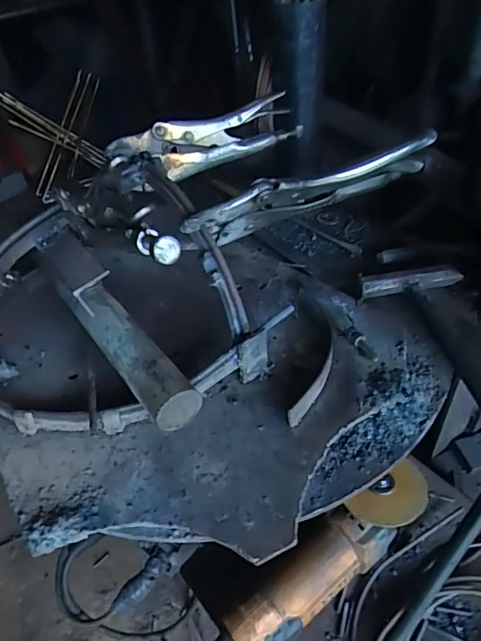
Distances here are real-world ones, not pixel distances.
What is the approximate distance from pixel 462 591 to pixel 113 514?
43.1 centimetres

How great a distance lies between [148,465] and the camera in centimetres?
30.1

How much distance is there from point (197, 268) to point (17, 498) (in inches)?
9.29

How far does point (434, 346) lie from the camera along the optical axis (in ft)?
1.282

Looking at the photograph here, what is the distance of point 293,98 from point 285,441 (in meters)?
0.331

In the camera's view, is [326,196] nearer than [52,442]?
No

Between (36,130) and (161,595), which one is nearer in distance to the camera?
(161,595)

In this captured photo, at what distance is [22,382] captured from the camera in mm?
366

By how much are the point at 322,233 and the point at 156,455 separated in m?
0.324

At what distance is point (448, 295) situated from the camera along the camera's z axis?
44.9 centimetres

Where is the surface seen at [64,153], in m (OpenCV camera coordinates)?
(-0.849, -0.805, 2.267)

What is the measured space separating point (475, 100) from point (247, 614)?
608 mm

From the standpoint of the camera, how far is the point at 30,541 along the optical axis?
0.875ft

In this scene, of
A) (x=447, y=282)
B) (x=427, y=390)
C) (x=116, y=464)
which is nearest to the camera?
(x=116, y=464)

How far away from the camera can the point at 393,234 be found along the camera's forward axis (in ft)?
1.699

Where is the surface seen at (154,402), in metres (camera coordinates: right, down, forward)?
(-0.053, 0.050, 0.288)

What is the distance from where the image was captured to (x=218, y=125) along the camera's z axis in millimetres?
409

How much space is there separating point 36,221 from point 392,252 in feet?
1.069

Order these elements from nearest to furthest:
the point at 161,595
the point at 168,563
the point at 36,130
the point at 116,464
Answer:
the point at 116,464, the point at 168,563, the point at 161,595, the point at 36,130

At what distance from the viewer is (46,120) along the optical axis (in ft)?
7.359

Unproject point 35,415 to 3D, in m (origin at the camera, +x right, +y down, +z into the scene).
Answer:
(-0.139, 0.064, 0.319)

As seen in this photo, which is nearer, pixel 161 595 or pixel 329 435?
pixel 329 435

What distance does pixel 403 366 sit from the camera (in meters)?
0.350
